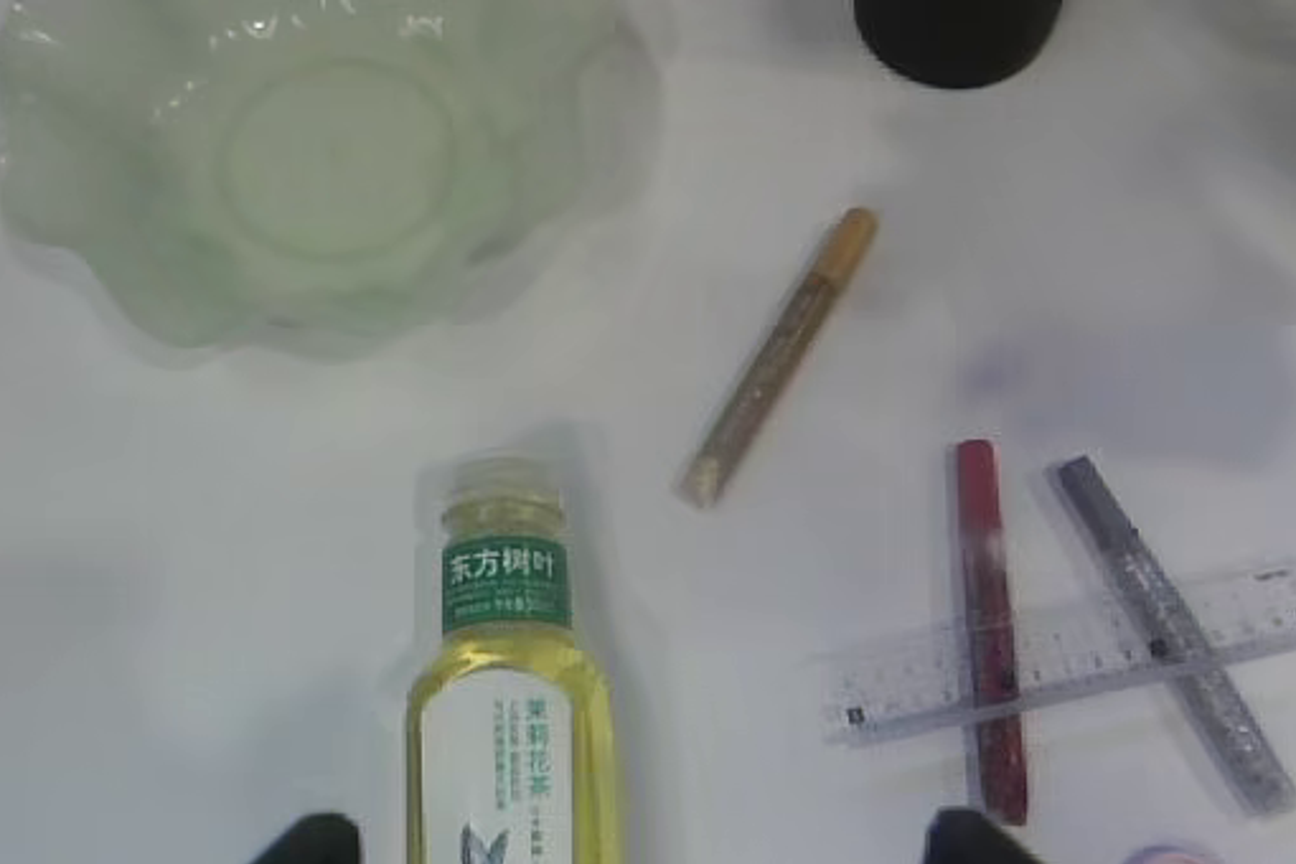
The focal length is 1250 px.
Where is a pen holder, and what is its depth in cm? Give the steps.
Pixel: (959, 39)
Endpoints: (867, 45), (1043, 45)
Size in pixels = 1043 - 867 = 176 px
True size: about 6.6 cm
Depth = focal length * true size / size in pixels = 1250 * 6.6 / 176 = 46.9 cm
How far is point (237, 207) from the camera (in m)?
0.483
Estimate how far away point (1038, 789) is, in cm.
40.6
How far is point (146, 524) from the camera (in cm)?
44.4
